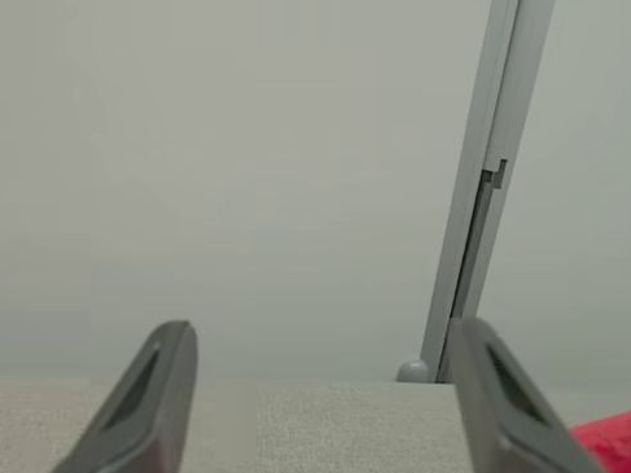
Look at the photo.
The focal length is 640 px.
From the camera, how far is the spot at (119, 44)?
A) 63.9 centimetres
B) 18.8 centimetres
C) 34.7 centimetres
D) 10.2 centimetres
A
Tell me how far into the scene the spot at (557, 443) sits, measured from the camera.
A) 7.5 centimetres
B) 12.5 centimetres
A
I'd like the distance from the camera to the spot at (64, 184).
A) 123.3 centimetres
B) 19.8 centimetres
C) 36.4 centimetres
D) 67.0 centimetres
D
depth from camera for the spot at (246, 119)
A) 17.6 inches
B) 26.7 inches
B
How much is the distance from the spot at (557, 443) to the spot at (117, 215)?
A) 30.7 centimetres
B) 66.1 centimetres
B
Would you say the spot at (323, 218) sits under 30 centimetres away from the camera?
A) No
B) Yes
A
